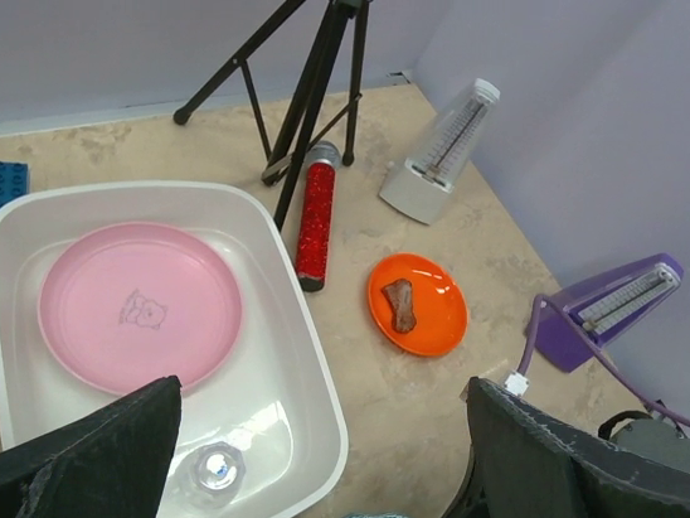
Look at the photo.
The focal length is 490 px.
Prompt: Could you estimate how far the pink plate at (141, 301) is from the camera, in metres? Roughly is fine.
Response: about 0.53 m

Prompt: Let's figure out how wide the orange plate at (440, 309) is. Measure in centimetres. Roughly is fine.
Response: about 15 cm

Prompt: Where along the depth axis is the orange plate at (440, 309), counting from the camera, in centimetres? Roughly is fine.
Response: about 69 cm

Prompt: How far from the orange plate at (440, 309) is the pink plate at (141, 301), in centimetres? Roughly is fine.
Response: about 39 cm

